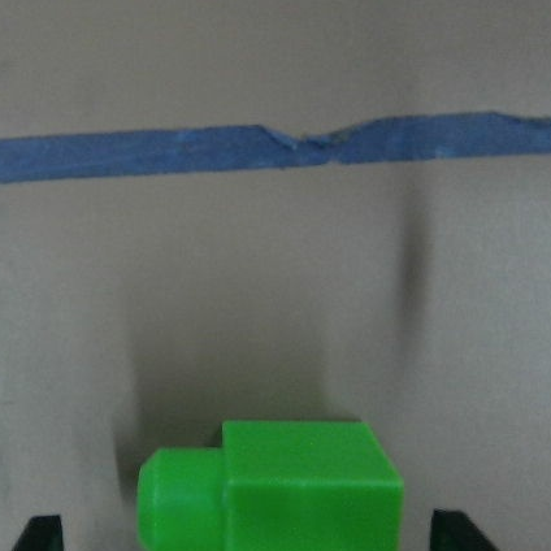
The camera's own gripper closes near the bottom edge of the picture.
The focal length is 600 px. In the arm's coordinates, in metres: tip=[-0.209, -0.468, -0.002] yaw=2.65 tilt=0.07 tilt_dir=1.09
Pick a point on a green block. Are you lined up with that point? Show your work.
Green block: at (269, 526)
Spot straight below the gripper: (243, 526)
Error right in the image ≈ 0.003 m
Error up in the image ≈ 0.018 m
Image right, in the arm's axes = (cos(yaw), sin(yaw)) = (cos(2.65), sin(2.65)) = (-0.882, 0.472)
Image up, in the arm's axes = (-sin(yaw), cos(yaw)) = (-0.472, -0.882)
Move = error right * image right + error up * image up = 0.003 * (-0.882, 0.472) + 0.018 * (-0.472, -0.882) = (-0.011, -0.014) m
Goal = tip + move = (-0.209, -0.468) + (-0.011, -0.014) = (-0.220, -0.482) m
Length of the move = sqrt((-0.011)^2 + (-0.014)^2) = 0.018 m
Lined up (within 0.02 m)? 0.018 < 0.02, so yes
